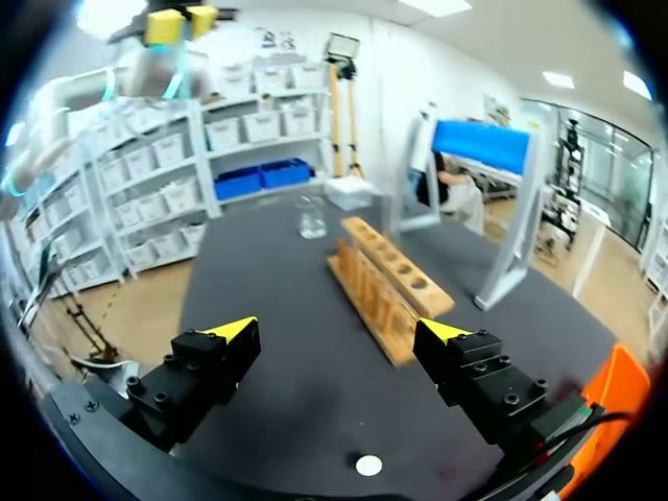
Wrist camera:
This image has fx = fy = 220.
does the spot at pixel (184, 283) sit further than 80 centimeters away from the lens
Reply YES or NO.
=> YES
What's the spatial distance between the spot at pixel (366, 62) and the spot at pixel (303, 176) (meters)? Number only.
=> 1.744
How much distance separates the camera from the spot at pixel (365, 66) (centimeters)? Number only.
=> 199.5
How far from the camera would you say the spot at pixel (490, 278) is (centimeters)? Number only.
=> 27.8
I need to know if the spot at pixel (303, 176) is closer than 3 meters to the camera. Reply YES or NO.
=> YES
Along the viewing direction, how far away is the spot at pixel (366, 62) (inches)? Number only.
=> 77.6
